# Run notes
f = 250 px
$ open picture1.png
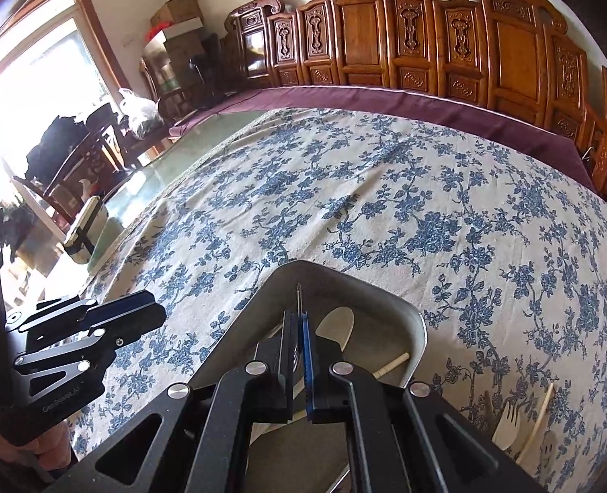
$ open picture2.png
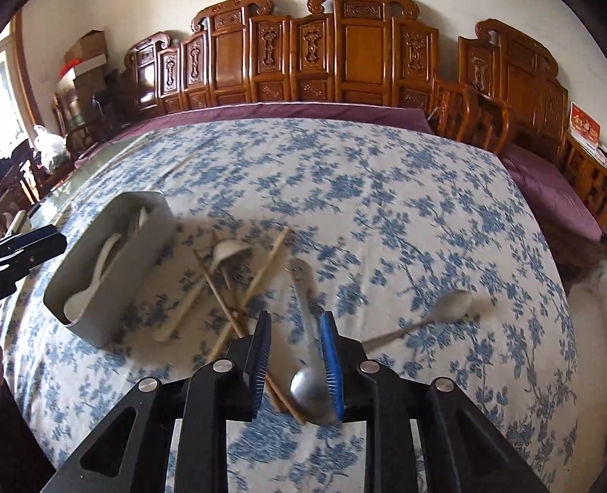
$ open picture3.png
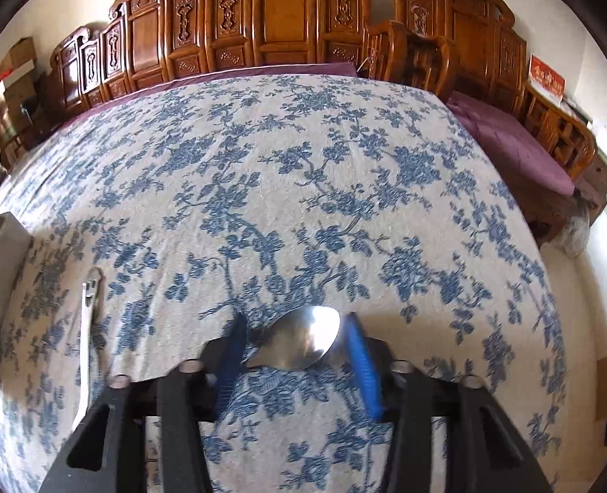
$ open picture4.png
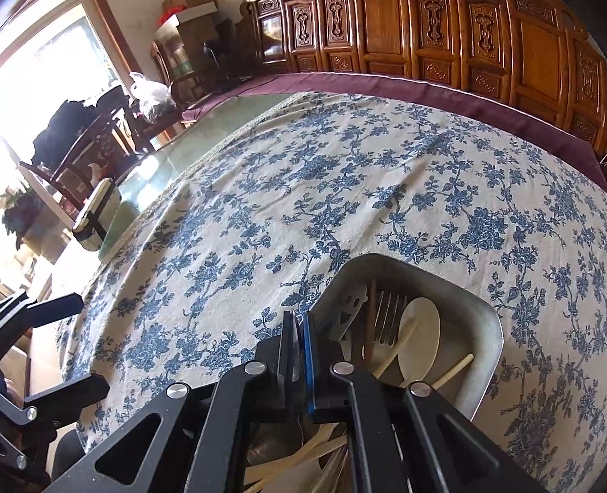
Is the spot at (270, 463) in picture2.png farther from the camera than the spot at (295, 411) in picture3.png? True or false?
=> true
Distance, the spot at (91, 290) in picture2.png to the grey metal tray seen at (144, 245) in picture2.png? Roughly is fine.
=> 10 cm
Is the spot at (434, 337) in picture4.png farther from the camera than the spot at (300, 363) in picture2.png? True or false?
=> false
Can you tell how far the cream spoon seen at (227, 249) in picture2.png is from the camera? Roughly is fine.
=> 25 cm
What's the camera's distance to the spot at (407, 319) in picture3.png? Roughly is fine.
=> 13 cm
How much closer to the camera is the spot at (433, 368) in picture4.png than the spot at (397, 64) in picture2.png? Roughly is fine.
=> 69 cm
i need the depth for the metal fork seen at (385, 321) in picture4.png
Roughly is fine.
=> 17 cm
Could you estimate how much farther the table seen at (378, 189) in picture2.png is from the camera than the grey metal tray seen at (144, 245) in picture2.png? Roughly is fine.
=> 9 cm
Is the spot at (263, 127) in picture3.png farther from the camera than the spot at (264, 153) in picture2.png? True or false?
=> false
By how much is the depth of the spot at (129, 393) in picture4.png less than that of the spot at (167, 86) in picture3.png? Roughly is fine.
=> 59 cm
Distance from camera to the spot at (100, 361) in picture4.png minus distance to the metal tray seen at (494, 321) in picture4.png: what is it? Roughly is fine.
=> 10 cm
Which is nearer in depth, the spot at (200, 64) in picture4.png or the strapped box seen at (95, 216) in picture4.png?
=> the strapped box seen at (95, 216) in picture4.png
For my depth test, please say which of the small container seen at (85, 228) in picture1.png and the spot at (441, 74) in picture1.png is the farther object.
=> the spot at (441, 74) in picture1.png
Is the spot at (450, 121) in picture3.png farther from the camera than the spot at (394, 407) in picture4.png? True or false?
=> true
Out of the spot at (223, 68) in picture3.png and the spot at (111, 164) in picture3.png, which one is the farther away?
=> the spot at (223, 68) in picture3.png
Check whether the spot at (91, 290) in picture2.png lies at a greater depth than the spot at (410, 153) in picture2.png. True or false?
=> false
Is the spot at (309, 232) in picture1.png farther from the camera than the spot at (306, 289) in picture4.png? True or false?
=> true
